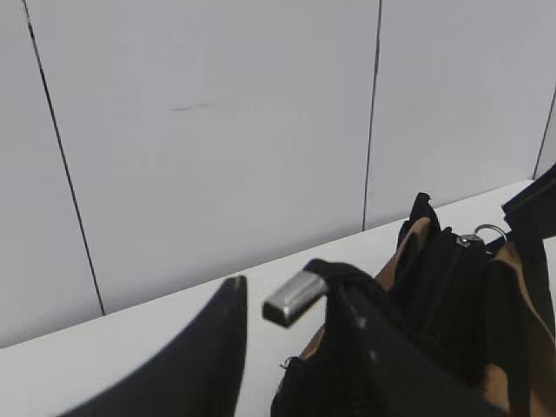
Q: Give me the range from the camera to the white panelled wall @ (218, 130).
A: It's 47 centimeters away.
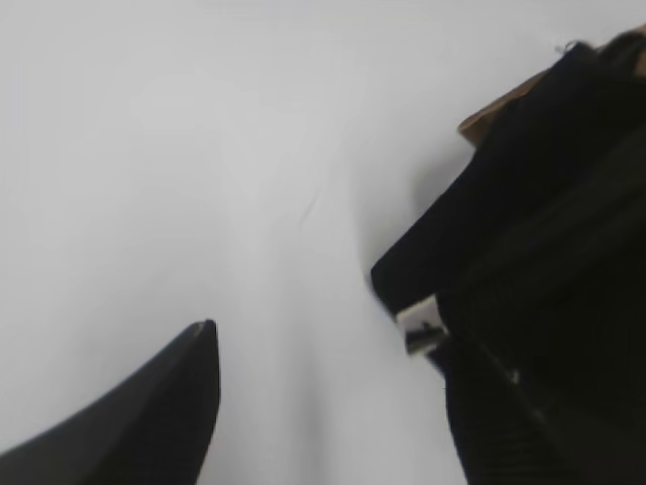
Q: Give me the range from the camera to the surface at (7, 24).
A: It's 34 centimeters away.
